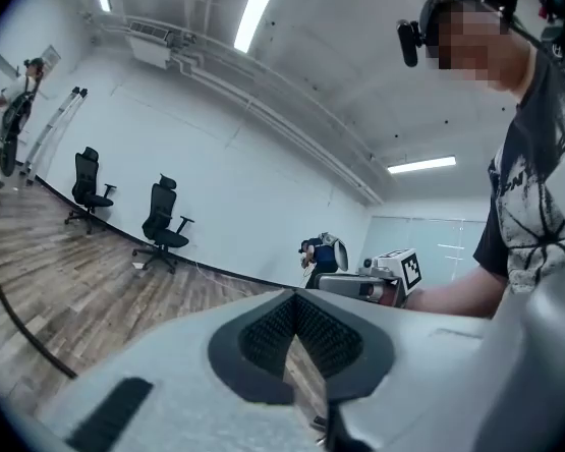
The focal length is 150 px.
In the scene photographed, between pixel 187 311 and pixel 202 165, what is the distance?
216.3cm

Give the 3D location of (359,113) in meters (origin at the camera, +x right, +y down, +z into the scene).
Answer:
(1.506, -2.202, 2.343)

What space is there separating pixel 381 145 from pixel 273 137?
8.057 feet

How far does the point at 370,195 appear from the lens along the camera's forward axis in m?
3.432

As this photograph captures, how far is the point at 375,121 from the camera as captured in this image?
2.351 m

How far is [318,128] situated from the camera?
8.958 ft

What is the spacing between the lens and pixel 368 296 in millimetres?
201

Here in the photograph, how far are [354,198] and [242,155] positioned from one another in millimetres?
2994

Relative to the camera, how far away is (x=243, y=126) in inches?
99.14

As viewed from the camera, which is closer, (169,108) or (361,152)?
(169,108)

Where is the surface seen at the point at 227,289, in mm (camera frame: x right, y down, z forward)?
(-835, 971, 2201)

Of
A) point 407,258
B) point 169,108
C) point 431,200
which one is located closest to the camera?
point 407,258

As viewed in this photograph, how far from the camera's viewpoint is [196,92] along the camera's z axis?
6.712 feet

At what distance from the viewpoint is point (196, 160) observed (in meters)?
2.280

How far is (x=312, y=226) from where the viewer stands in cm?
331.5

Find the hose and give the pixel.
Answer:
(7, 308)

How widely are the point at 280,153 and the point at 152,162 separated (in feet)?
7.650
